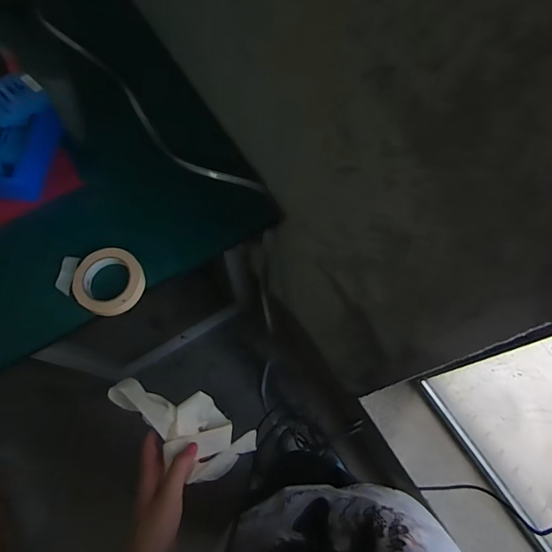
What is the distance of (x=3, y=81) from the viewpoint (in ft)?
2.276

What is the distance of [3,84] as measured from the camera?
2.270 ft

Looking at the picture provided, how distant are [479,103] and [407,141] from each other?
0.084 metres

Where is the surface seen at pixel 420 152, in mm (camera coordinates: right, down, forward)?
(120, -103, 333)

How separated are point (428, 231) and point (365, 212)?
0.361 feet

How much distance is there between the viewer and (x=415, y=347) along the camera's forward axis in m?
0.550

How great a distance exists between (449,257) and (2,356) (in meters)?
0.660

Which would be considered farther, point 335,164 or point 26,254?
point 26,254

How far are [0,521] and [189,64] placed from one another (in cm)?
122.2

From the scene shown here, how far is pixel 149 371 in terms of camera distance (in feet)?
4.180

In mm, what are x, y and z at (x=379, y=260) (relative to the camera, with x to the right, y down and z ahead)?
(132, -20, 510)

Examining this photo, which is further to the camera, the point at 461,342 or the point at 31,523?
the point at 31,523

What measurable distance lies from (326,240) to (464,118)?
1.283 ft

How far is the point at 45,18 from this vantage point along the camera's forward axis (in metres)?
0.886

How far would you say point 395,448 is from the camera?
0.969m

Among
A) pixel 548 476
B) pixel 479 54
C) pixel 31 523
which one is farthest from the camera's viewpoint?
pixel 31 523

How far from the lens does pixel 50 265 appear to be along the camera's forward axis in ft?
2.239

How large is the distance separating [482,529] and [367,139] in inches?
37.00

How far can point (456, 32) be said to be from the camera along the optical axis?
245 millimetres

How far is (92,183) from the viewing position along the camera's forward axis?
2.484 feet

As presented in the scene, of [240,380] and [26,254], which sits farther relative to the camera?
[240,380]

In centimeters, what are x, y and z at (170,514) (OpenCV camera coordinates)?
(-9.8, 22.1, 37.2)

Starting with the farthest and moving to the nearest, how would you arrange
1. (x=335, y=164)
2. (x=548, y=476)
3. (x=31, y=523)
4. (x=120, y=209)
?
(x=31, y=523) → (x=548, y=476) → (x=120, y=209) → (x=335, y=164)
